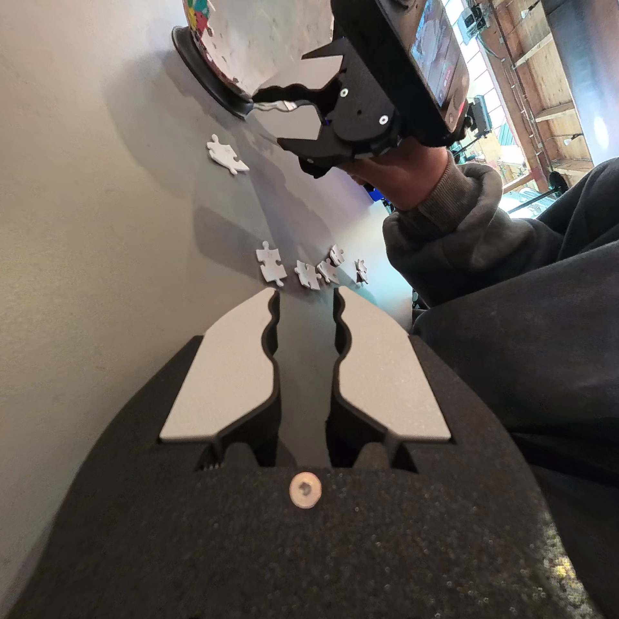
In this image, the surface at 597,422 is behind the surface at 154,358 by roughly 56 mm.
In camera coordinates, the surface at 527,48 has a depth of 4762 mm.
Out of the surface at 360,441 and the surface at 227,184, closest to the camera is the surface at 360,441.
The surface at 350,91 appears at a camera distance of 195 mm.
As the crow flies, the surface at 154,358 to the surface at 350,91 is 225 mm.
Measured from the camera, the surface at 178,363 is 82 mm away.
